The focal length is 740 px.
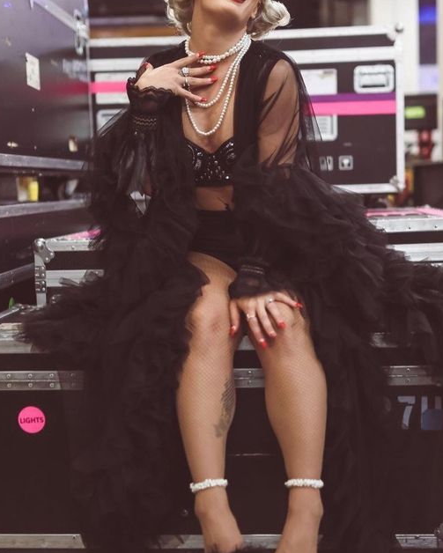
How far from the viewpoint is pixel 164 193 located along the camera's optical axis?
1.68 m

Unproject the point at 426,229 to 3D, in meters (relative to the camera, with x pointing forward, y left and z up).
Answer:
(2.34, -0.65, 0.15)

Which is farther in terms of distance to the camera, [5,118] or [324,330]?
[5,118]

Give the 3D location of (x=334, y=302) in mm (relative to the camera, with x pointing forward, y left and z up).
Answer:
(1587, -241, -56)

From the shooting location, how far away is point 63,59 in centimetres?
286

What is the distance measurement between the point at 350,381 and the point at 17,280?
1228 mm

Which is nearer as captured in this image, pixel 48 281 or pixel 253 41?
pixel 253 41

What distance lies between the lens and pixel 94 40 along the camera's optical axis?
3262mm

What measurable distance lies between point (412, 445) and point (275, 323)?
425 millimetres

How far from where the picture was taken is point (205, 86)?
177 cm

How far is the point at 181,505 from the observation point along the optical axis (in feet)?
5.34

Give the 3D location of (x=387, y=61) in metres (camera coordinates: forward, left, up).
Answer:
(3.00, -0.67, 0.87)

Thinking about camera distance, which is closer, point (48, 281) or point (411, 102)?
point (48, 281)

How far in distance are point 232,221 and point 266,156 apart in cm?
17

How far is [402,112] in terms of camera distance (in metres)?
3.08

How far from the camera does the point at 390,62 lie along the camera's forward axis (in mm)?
3000

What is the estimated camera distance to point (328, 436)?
155 cm

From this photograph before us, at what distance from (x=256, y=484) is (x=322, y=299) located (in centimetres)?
44

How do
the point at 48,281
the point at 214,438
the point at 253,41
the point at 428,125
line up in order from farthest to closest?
the point at 428,125, the point at 48,281, the point at 253,41, the point at 214,438

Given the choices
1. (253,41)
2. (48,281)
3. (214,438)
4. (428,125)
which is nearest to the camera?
(214,438)

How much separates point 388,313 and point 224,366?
0.38 m

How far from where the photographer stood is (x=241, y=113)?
1.73 meters

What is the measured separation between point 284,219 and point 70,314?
1.74ft
